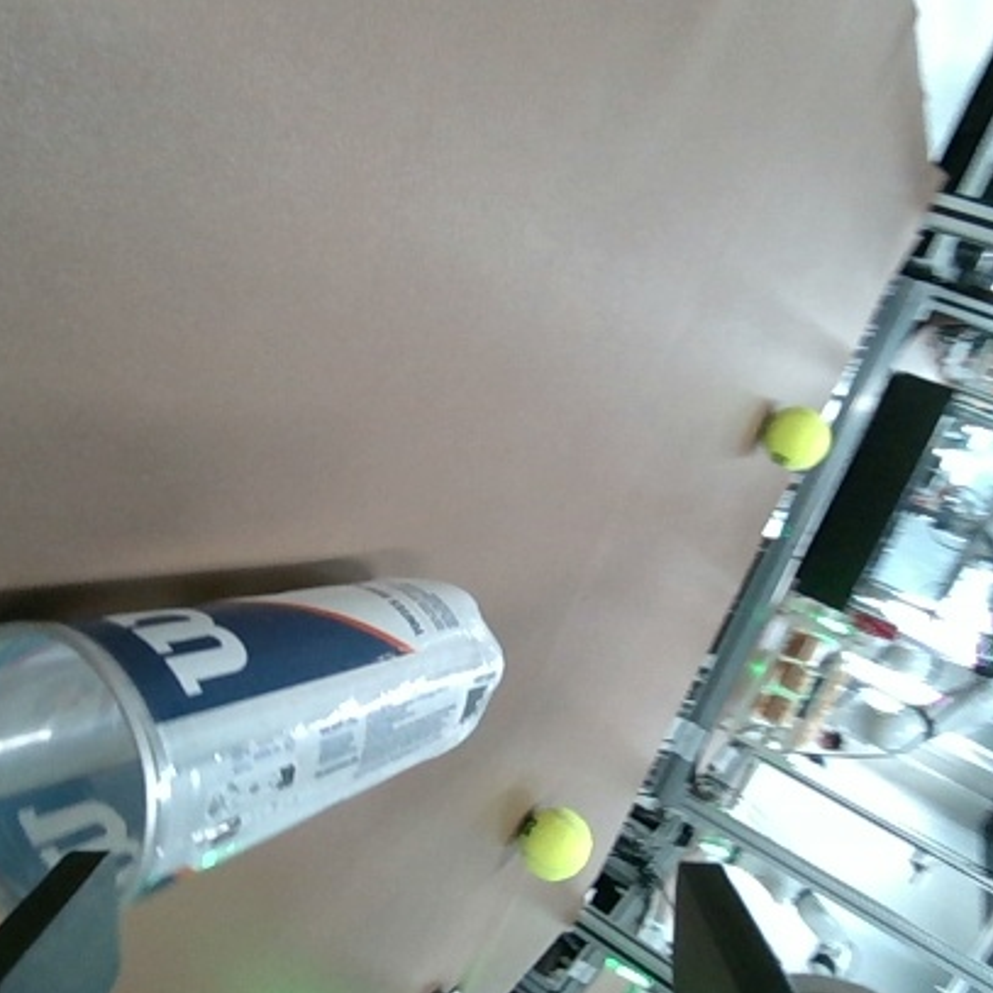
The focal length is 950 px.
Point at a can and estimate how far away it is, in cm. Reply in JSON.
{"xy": [164, 738], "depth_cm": 22.1}
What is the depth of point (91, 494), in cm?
25.2
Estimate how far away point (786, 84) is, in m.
0.575
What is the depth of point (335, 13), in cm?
24.8
